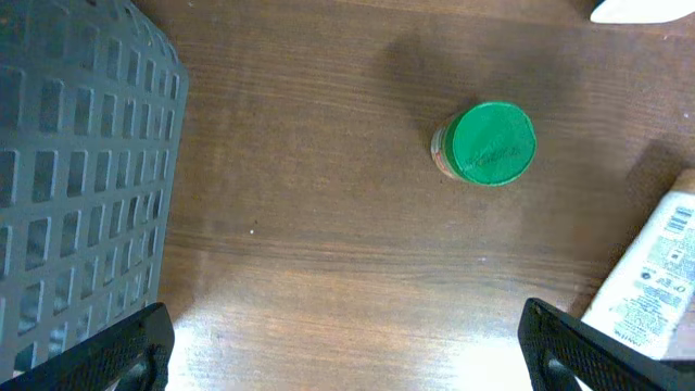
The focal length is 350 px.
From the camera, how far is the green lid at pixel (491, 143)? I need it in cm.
27.7 cm

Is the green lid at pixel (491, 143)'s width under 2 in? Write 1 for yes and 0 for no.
0

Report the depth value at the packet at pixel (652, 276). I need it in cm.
33.8 cm

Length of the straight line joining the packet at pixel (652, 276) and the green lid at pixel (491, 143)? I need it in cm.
22.6 cm

